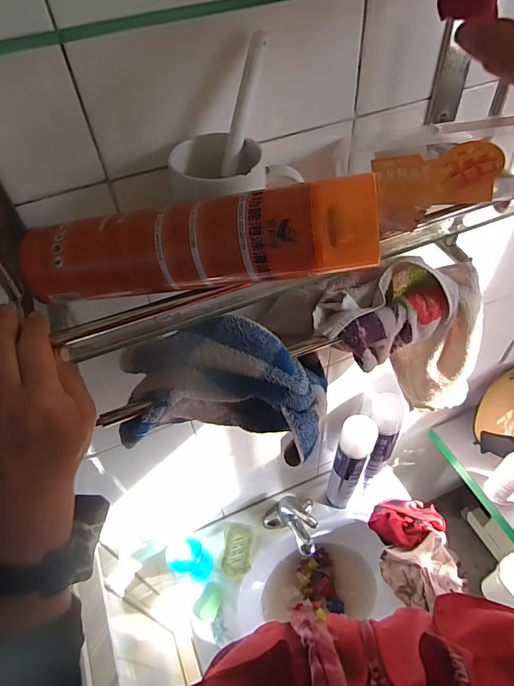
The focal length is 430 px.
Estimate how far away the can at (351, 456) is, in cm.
89.6
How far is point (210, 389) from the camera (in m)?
0.421
